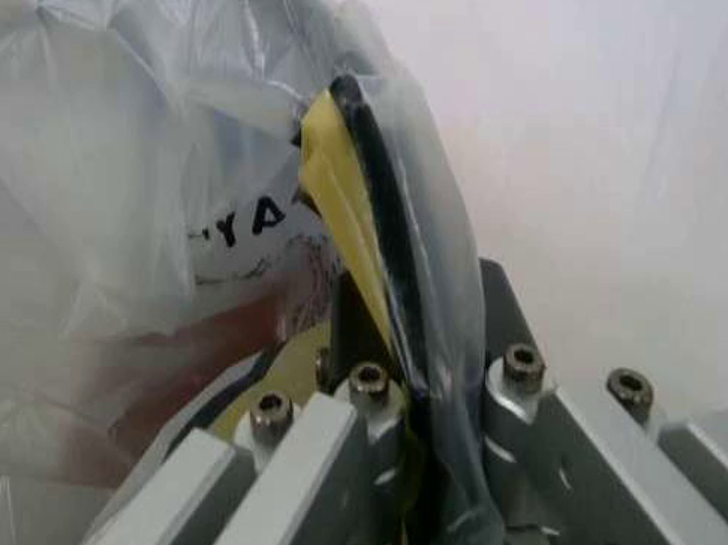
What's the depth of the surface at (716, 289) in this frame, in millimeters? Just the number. 424
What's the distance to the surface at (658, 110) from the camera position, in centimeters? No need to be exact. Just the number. 38
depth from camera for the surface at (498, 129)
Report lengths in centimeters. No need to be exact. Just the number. 40
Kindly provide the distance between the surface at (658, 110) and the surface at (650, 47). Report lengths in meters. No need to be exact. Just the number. 0.04
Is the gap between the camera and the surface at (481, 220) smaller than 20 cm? no
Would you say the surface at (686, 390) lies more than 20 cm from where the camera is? yes
